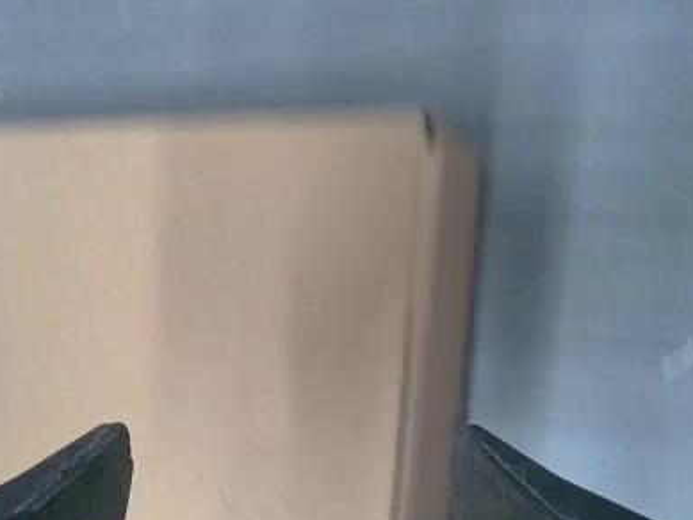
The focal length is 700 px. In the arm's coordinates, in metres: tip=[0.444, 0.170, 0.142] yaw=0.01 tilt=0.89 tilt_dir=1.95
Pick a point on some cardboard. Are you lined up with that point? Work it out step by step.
Cardboard: at (237, 287)
Where the gripper would land if lowered straight down: (371, 398)
Offset right in the picture ≈ -0.044 m
Offset up in the picture ≈ 0.032 m
Picture right, in the arm's axes = (cos(yaw), sin(yaw)) = (cos(0.01), sin(0.01)) = (1.000, 0.010)
Picture up, in the arm's axes = (-sin(yaw), cos(yaw)) = (-0.010, 1.000)
Move = offset right × picture right + offset up × picture up = -0.044 × (1.000, 0.010) + 0.032 × (-0.010, 1.000) = (-0.044, 0.032) m
Goal = tip + move = (0.444, 0.170) + (-0.044, 0.032) = (0.400, 0.202) m
Length of the move = √((-0.044)² + 0.032²) = 0.054 m
Lined up (within 0.02 m)? 0.054 ≥ 0.02, so no
